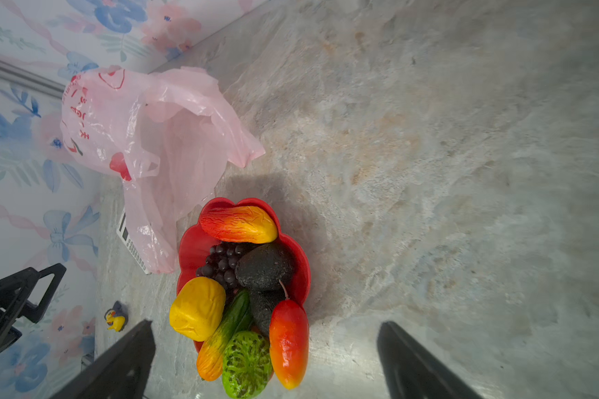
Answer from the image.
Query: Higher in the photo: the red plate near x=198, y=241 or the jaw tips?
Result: The red plate near x=198, y=241.
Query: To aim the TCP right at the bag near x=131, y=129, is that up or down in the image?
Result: Up.
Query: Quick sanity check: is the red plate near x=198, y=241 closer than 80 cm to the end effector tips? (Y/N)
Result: Y.
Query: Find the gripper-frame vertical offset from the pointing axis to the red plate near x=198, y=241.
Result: 15.8 cm down.
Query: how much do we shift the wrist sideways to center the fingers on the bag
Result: 16.0 cm to the left.
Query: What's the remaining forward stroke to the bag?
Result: 22.8 cm.
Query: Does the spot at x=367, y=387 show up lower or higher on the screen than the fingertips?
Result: Lower.
